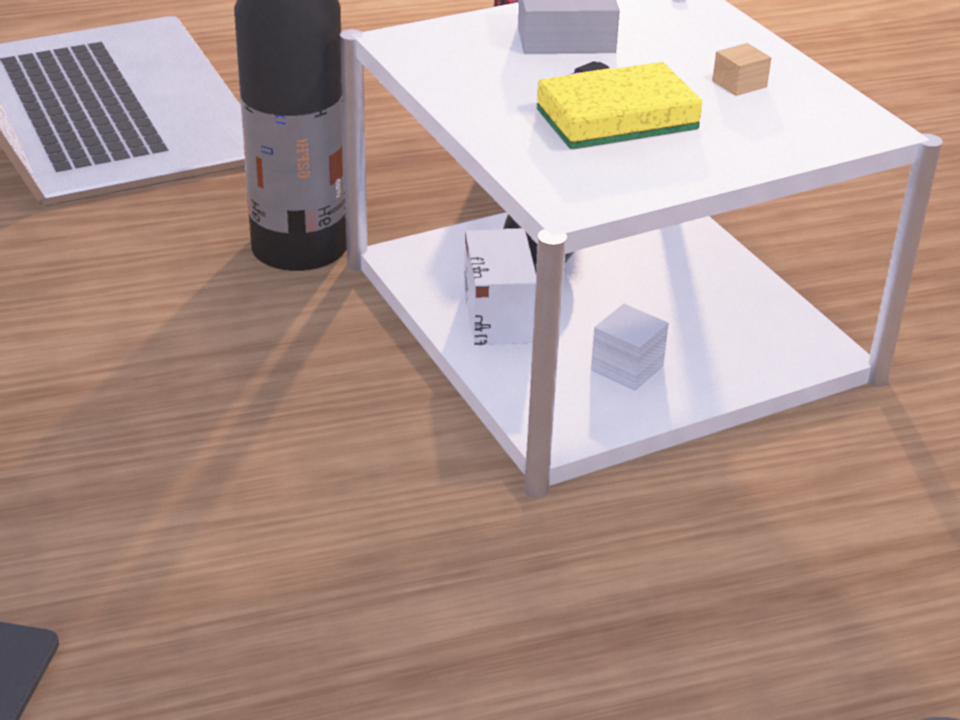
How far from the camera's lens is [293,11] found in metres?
1.27

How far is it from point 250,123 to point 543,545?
1.505 feet

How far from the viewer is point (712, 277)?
139.0 centimetres

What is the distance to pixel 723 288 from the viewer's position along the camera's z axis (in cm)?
137.6

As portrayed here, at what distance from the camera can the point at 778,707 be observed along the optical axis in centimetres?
102.0

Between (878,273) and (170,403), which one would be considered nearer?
(170,403)

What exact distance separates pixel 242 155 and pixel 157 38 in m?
0.29

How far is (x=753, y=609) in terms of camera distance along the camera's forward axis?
1090 mm

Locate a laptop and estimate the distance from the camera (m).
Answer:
(114,110), 1.616 m

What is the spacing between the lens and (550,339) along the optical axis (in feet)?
3.57

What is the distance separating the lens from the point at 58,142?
1562 millimetres

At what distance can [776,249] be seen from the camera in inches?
57.50

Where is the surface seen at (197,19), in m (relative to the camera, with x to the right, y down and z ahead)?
(-0.326, -0.393, 1.824)

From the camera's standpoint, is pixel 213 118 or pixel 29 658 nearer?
pixel 29 658

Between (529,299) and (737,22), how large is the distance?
297mm

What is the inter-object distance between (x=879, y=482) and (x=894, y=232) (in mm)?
370

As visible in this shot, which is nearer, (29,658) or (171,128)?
(29,658)

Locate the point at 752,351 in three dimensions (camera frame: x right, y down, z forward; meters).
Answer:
(0.225, -0.007, 1.303)
